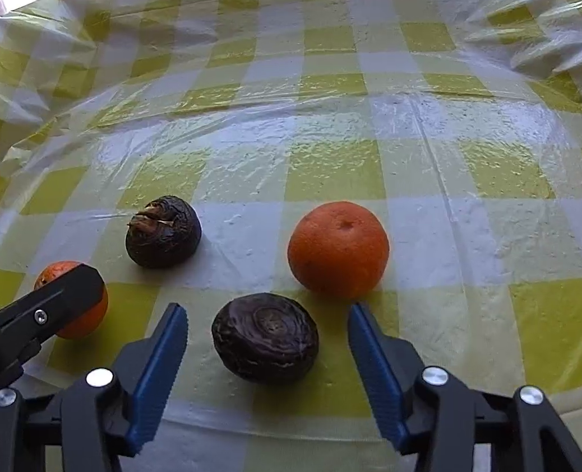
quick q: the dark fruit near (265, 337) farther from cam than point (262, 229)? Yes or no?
no
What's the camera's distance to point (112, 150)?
~26.2cm
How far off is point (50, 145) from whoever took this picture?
~29.4cm
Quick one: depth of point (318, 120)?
~24.2cm
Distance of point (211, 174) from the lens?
~21.8cm
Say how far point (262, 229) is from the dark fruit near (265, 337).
~7.8cm
